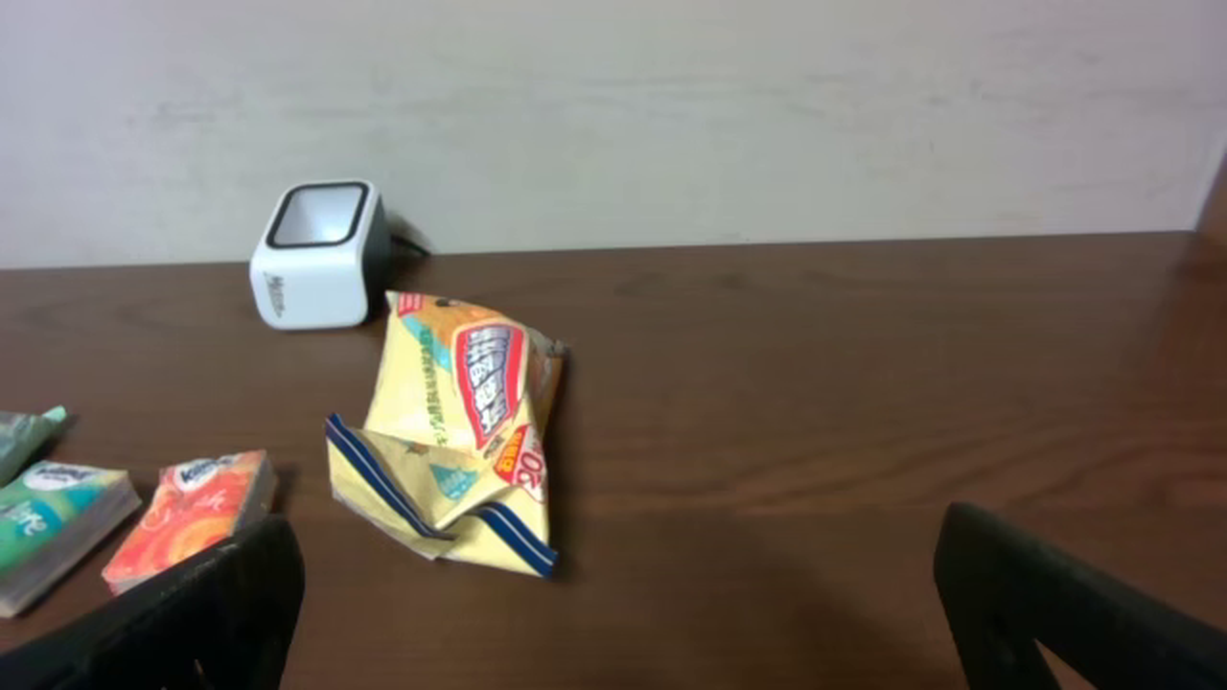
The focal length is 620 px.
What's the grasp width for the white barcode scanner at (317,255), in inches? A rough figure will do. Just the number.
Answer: 4
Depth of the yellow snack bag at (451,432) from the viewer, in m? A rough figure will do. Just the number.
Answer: 0.33
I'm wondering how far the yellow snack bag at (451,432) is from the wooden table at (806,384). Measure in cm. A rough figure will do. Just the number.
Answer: 23
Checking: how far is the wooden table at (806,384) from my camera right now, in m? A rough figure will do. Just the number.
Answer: 0.41
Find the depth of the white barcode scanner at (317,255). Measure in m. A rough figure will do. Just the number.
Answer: 0.47
